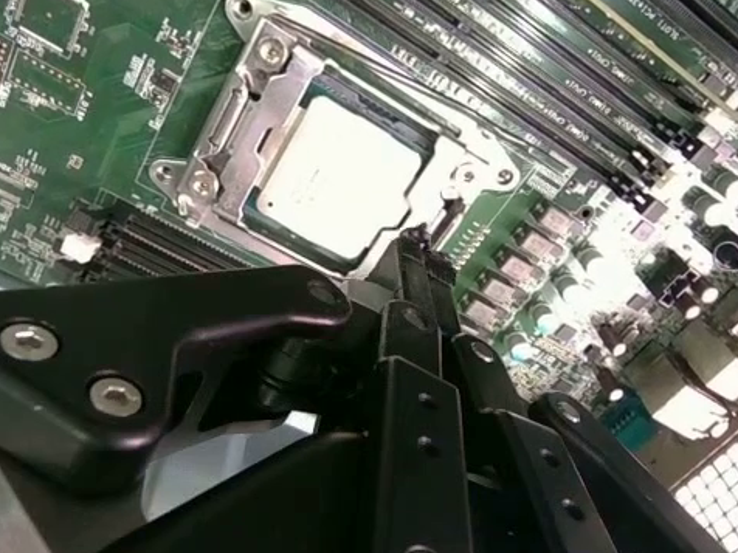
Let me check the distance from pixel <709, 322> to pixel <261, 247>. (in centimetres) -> The straight-line distance between pixel <709, 322> and pixel <261, 247> is 16.5 centimetres.
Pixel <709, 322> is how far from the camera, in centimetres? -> Measured from the camera, pixel <709, 322> is 22.5 centimetres away.
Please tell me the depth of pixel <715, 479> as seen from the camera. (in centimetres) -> The camera is separated from pixel <715, 479> by 21.2 centimetres.
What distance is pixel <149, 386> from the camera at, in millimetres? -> Pixel <149, 386> has a depth from the camera of 73 millimetres.
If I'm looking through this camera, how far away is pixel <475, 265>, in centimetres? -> Pixel <475, 265> appears at a camera distance of 21.7 centimetres.
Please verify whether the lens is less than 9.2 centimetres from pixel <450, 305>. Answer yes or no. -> no
